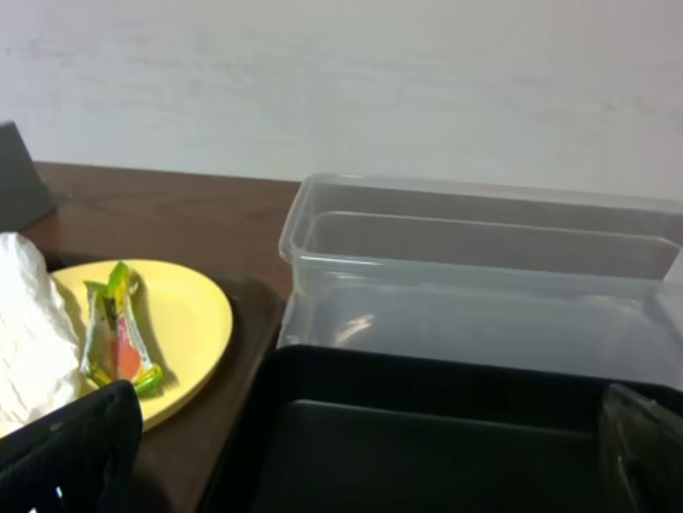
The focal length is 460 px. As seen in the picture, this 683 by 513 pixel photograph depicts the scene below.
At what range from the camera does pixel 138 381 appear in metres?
0.30

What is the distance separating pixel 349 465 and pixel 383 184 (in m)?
0.21

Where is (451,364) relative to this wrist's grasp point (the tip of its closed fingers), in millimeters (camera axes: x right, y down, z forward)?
(65, 33, 191)

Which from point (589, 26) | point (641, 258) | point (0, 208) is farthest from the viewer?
point (589, 26)

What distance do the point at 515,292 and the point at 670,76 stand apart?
0.45 m

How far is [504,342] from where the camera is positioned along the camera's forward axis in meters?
0.30

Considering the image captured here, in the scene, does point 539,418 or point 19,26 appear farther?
point 19,26

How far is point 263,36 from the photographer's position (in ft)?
1.76

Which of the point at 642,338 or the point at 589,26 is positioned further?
the point at 589,26

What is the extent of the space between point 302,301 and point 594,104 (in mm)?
466

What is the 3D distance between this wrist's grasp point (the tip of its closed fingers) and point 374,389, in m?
0.21

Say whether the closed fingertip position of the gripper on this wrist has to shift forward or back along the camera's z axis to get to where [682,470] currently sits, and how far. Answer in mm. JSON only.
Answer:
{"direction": "back", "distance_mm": 27}

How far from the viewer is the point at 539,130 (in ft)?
1.86

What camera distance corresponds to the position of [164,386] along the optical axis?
30.6cm

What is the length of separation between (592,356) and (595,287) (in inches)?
2.48

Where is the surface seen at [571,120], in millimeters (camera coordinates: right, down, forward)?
(285, -168, 557)

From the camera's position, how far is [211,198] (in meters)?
0.57

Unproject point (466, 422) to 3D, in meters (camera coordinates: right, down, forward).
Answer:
(0.082, 0.108, 0.298)

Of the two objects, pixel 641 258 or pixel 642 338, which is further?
pixel 641 258

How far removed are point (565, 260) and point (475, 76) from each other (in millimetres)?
264

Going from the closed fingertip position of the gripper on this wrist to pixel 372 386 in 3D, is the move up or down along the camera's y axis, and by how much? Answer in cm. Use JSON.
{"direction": "down", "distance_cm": 5.0}

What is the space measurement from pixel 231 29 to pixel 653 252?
19.58 inches

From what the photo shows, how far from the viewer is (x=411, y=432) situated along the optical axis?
0.950 feet

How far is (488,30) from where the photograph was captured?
0.51 metres

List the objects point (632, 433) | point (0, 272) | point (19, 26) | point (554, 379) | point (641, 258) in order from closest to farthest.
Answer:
point (632, 433)
point (554, 379)
point (0, 272)
point (641, 258)
point (19, 26)

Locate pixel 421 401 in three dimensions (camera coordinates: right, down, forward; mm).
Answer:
(53, 94, 299)

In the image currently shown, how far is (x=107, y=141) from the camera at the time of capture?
621 mm
